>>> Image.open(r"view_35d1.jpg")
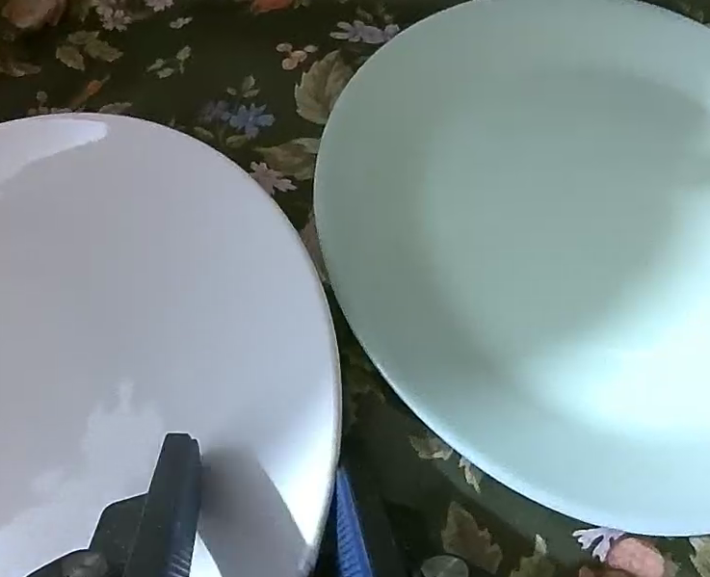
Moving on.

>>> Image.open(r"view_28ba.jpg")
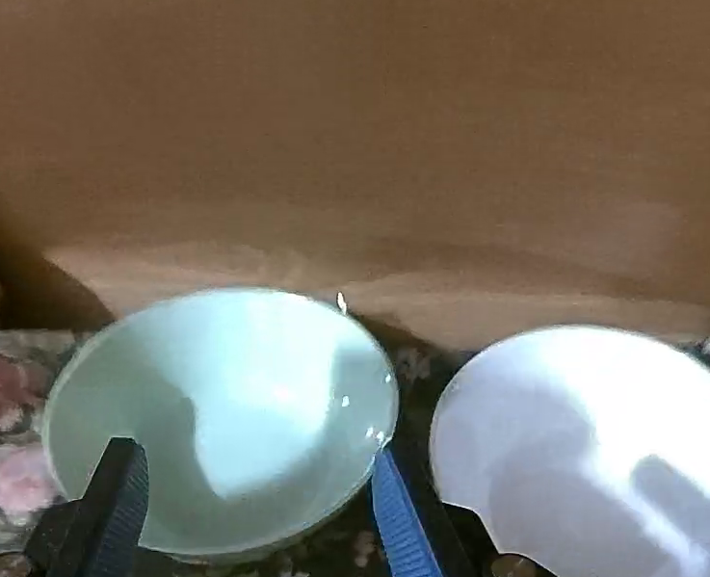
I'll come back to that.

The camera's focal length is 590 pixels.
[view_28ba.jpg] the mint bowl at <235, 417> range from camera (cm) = 28
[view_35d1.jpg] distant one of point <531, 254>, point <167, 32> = point <167, 32>
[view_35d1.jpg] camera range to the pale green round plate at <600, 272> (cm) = 15
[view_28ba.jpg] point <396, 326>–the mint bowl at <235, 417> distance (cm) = 9
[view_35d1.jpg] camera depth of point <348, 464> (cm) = 11
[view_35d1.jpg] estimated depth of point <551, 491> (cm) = 11
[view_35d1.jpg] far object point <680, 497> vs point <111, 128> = point <111, 128>
